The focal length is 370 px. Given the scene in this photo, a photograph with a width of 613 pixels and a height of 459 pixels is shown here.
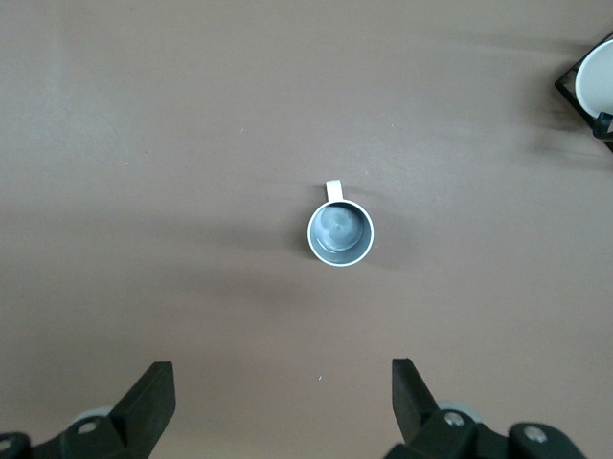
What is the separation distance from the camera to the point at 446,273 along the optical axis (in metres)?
0.557

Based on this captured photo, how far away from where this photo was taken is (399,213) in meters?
0.553

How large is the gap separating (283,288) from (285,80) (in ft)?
1.023

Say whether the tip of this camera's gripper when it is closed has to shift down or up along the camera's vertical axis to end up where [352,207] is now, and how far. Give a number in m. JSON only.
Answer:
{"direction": "up", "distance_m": 0.093}

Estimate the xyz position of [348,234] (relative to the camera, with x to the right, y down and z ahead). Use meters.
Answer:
(0.058, 0.006, 0.553)

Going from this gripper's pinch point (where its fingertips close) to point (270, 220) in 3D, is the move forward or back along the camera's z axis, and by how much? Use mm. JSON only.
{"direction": "forward", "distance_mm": 402}

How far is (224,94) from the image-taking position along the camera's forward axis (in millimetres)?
551

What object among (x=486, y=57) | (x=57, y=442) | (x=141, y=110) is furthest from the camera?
(x=141, y=110)

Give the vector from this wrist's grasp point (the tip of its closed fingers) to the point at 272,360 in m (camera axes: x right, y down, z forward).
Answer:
(-0.047, 0.147, 0.424)

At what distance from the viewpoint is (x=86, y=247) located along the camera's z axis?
0.587m

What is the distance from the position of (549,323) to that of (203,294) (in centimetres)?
53.1

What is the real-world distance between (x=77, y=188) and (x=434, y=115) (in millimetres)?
558

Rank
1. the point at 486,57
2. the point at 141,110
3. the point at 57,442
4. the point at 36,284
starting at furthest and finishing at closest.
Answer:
the point at 36,284 > the point at 141,110 > the point at 486,57 > the point at 57,442

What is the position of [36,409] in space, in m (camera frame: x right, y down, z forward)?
(-0.460, 0.303, 0.621)

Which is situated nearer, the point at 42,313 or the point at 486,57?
the point at 486,57

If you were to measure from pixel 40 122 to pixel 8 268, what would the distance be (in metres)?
0.242

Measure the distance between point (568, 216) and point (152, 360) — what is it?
67.8 cm

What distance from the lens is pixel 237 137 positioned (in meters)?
0.556

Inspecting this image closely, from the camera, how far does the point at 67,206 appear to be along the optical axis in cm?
58.3

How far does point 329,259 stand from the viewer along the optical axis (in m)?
0.509

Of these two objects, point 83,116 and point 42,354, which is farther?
point 42,354

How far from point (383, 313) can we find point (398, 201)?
0.566 feet

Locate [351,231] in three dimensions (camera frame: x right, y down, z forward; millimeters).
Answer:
(63, 1, 552)

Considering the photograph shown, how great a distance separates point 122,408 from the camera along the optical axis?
115 mm

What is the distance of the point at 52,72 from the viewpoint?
1.847 ft

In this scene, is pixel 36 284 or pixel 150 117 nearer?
pixel 150 117

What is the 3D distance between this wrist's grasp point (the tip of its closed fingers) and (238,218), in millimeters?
423
